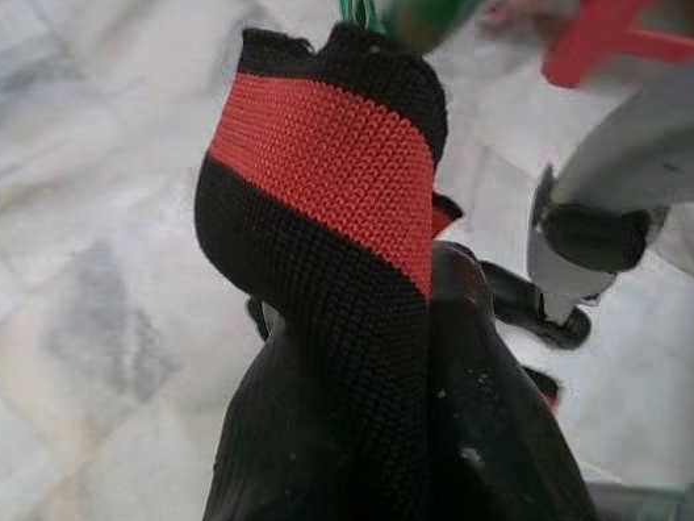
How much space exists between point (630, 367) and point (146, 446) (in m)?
0.682

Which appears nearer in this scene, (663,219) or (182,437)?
(663,219)

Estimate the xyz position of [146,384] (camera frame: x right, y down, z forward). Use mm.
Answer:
(-285, 177, 737)

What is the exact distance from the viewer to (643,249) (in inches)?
16.49

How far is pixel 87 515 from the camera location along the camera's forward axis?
27.22 inches

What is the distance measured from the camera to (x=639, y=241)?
41.5 centimetres

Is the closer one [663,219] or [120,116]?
[663,219]

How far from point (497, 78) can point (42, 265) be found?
2.582 ft

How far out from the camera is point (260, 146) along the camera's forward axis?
6.1 centimetres

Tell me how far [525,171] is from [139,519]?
2.440 ft

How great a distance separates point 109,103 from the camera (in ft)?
2.828

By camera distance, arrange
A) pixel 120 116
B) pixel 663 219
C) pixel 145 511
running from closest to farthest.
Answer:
pixel 663 219
pixel 145 511
pixel 120 116

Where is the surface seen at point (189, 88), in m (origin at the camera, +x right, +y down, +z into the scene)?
(-0.263, -0.286, 0.865)

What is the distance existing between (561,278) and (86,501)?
2.175ft

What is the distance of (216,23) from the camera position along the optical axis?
0.895 metres

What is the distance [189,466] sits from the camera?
2.322 feet

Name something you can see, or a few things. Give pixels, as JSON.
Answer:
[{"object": "black-and-red garment", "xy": [341, 329]}]

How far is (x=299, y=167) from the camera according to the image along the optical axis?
2.28 inches
